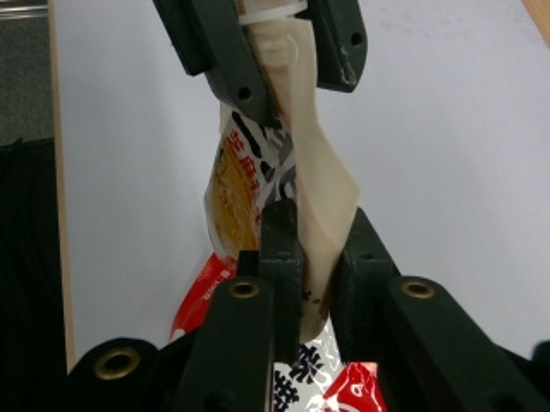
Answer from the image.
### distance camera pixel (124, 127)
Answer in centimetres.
31 cm

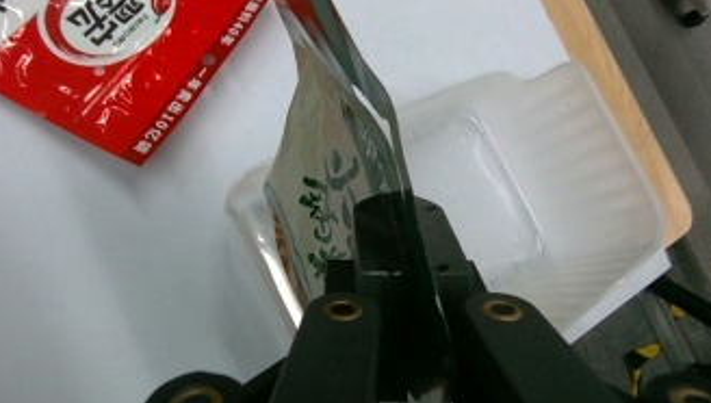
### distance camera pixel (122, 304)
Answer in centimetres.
24 cm

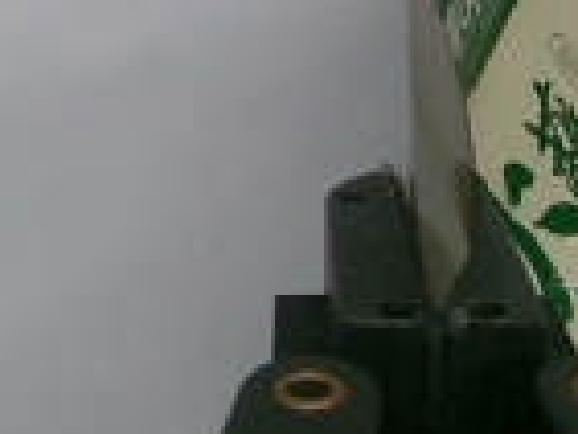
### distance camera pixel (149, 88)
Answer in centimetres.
17 cm

